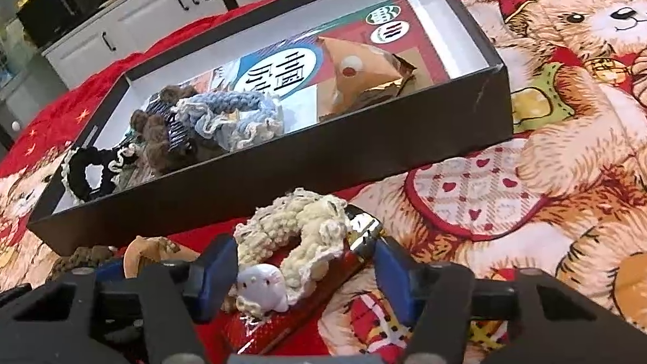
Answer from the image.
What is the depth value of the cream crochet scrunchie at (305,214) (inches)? 6.3 inches
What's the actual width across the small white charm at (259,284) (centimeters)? 1.8 centimeters
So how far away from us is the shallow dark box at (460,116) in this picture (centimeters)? 17.5 centimeters
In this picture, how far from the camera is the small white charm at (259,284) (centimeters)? 13.8 centimeters
